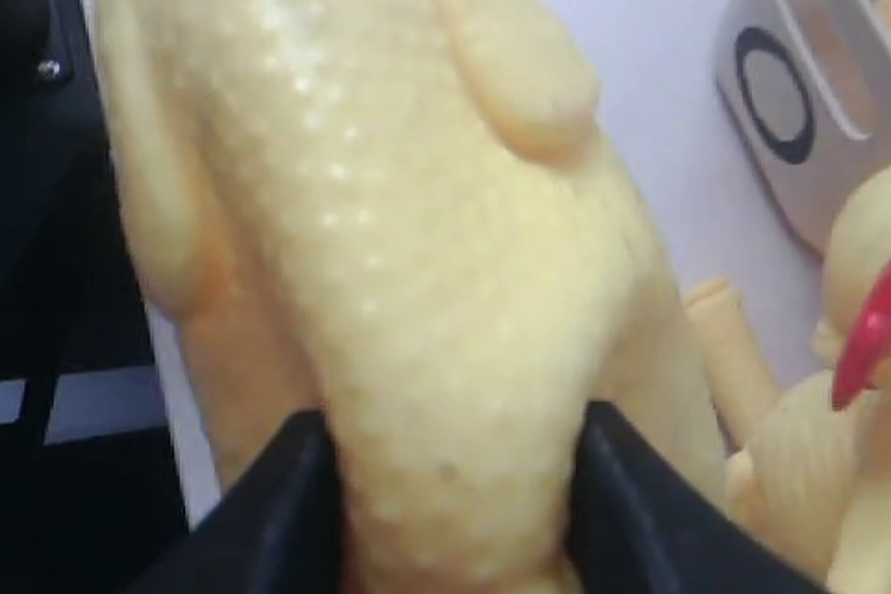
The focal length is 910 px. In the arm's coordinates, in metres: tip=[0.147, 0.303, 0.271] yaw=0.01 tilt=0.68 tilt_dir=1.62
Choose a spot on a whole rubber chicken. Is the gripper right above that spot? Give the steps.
Whole rubber chicken: at (391, 230)
Spot straight below the gripper: (455, 487)
Offset right in the picture ≈ -0.008 m
Offset up in the picture ≈ 0.027 m
Picture right, in the arm's axes = (cos(yaw), sin(yaw)) = (cos(0.01), sin(0.01)) = (1.000, 0.010)
Picture up, in the arm's axes = (-sin(yaw), cos(yaw)) = (-0.010, 1.000)
Move = offset right · picture right + offset up · picture up = -0.008 · (1.000, 0.010) + 0.027 · (-0.010, 1.000) = (-0.008, 0.027) m
Target = tip + move = (0.147, 0.303) + (-0.008, 0.027) = (0.139, 0.330) m
Distance to move = √((-0.008)² + 0.027²) = 0.028 m
Lined up (within 0.02 m)? 0.028 ≥ 0.02, so no
